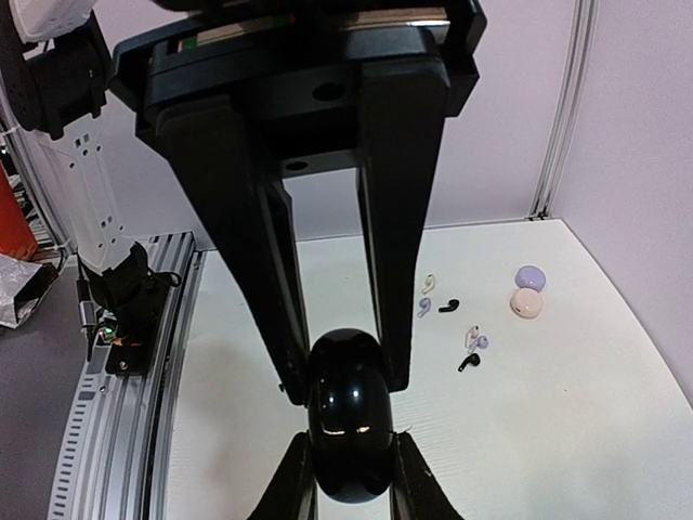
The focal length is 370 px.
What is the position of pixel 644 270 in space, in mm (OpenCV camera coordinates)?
(474, 18, 458)

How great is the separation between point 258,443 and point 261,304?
0.360m

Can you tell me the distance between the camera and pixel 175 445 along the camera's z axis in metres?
0.363

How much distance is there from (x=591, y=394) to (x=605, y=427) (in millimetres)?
50

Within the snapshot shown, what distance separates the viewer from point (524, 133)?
62.4 centimetres

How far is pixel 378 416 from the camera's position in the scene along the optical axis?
8.2 centimetres

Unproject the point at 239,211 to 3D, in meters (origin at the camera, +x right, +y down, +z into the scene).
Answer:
(-0.023, -0.010, 0.077)

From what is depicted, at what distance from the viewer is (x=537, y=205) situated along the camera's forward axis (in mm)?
729

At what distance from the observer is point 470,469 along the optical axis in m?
0.340

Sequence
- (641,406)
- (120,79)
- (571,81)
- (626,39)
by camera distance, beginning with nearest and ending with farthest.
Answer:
(120,79), (641,406), (626,39), (571,81)

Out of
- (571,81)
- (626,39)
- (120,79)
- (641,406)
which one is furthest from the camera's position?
(571,81)

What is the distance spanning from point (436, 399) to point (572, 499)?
0.208 meters

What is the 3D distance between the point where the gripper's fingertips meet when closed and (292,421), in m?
0.336

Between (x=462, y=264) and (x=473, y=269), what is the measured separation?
20 millimetres

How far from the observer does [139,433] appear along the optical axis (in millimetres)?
369

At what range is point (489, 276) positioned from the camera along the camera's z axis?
0.563 meters

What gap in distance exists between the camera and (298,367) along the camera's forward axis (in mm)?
89

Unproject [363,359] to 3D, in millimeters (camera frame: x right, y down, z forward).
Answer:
(4, 25, 90)

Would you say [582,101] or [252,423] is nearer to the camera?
[252,423]

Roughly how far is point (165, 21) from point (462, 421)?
67.2 cm

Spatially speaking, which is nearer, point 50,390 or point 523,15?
point 50,390

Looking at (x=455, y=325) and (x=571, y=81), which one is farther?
(x=571, y=81)

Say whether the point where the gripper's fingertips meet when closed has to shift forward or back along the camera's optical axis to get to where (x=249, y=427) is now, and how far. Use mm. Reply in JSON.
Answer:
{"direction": "forward", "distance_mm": 294}

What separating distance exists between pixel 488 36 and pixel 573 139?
26.3 cm

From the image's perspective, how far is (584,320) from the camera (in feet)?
1.585

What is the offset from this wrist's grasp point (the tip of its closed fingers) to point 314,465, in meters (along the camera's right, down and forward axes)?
(-0.009, -0.002, -0.012)

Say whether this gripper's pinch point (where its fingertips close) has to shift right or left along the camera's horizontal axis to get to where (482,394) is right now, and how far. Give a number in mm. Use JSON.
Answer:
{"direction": "right", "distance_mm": 163}
